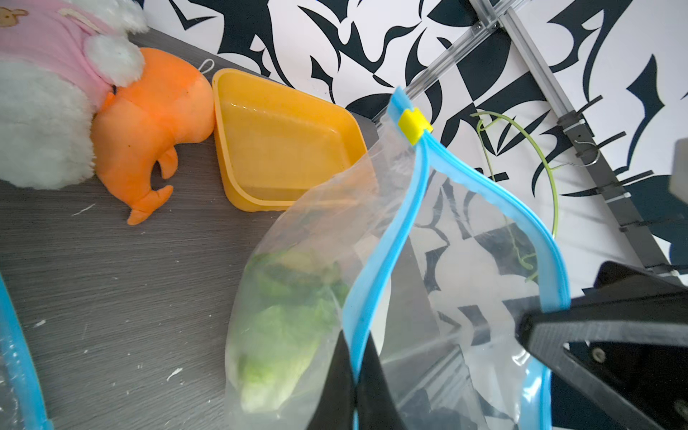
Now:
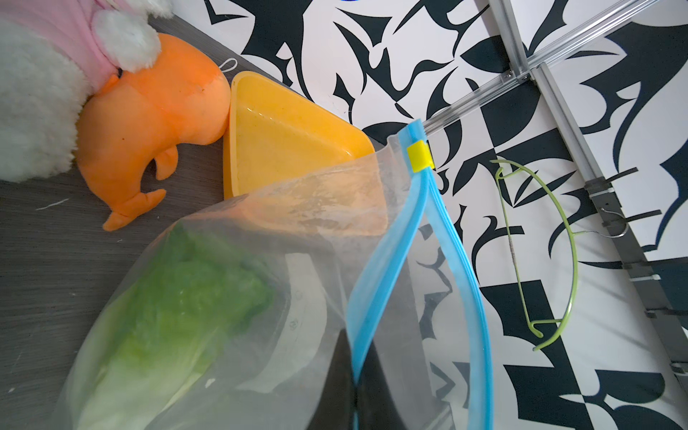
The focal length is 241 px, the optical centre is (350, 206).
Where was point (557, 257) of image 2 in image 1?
[539, 194]
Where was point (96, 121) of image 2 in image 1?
[104, 134]
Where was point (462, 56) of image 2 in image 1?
[429, 15]
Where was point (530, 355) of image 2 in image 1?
[523, 288]
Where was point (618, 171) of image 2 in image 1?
[588, 102]
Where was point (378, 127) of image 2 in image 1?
[361, 102]
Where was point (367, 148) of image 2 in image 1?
[351, 124]
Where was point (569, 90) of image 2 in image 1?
[537, 30]
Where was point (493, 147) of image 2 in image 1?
[473, 101]
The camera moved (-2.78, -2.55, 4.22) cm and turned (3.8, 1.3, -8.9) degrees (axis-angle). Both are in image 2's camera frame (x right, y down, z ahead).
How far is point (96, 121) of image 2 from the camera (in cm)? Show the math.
Match in image 1: (104, 134)
Lens distortion: small
With the camera's turn undone = (104, 134) rotated by (-3.8, -1.3, 8.9) degrees = (111, 112)
Parallax in x = 111 - 96 = 15 px
Pixels from centre = 111 - 350 = -239 px
Depth = (focal length · move right - pixels from centre · move ahead) / parallax = (241 · (-2.78) - (-239) · 4.22) / 15 = (-669.98 - (-1008.58)) / 15 = 338.6 / 15 = 22.6 cm
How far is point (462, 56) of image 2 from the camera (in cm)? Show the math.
Match in image 1: (429, 15)
Lens distortion: small, but non-square pixels can throw off triangulation
Estimated depth ≈ 57.7 cm
